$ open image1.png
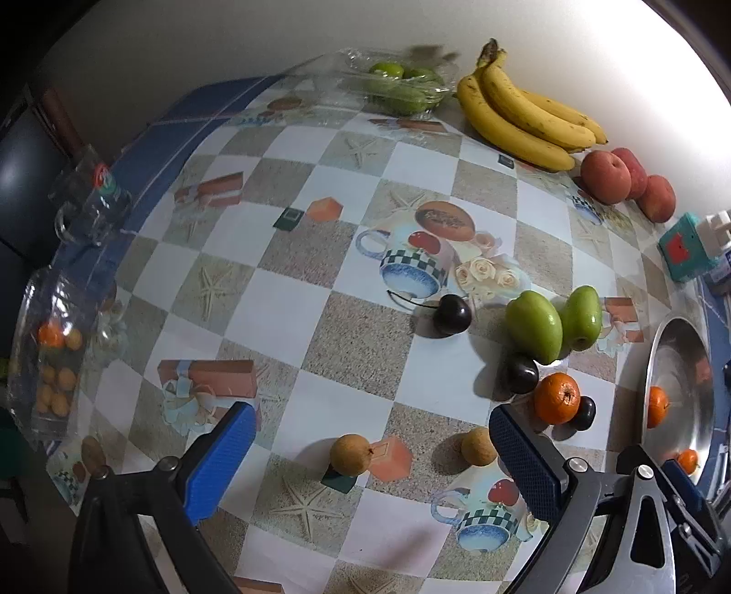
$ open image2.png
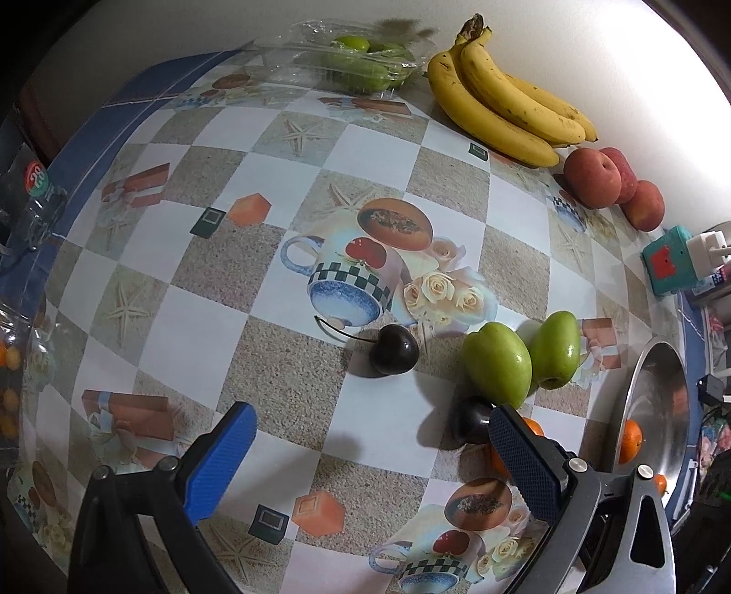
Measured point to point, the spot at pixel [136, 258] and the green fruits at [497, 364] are 0.25 m apart.
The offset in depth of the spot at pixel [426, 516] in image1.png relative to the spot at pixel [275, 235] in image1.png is -0.07 m.
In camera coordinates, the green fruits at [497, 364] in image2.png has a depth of 0.14 m.
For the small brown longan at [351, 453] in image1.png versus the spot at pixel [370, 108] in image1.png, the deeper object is the spot at pixel [370, 108] in image1.png.
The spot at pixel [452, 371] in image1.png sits 0.18 m from the camera.
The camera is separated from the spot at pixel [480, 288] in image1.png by 0.20 m.
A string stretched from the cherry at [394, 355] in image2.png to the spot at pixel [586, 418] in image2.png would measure 0.18 m.
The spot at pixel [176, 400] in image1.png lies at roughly 0.17 m from the camera.
